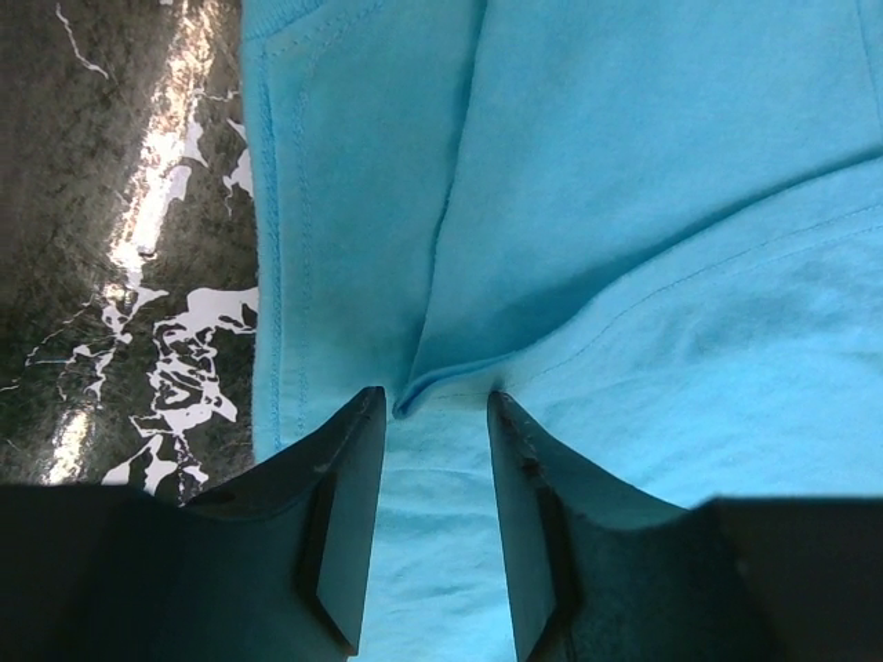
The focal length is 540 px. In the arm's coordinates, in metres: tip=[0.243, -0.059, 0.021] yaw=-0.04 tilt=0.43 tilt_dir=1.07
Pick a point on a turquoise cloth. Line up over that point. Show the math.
Turquoise cloth: at (602, 210)
Spot straight below the gripper: (431, 388)
Offset right in the picture ≈ 0.045 m
Offset up in the picture ≈ 0.051 m
Picture right, in the arm's axes = (cos(yaw), sin(yaw)) = (cos(-0.04), sin(-0.04)) = (0.999, -0.040)
Picture up, in the arm's axes = (-sin(yaw), cos(yaw)) = (0.040, 0.999)
Move = offset right × picture right + offset up × picture up = 0.045 × (0.999, -0.040) + 0.051 × (0.040, 0.999) = (0.047, 0.049) m
Target = tip + move = (0.243, -0.059) + (0.047, 0.049) = (0.290, -0.010) m
Length of the move = √(0.047² + 0.049²) = 0.068 m
Lined up before moving (within 0.02 m)? 0.068 ≥ 0.02, so no
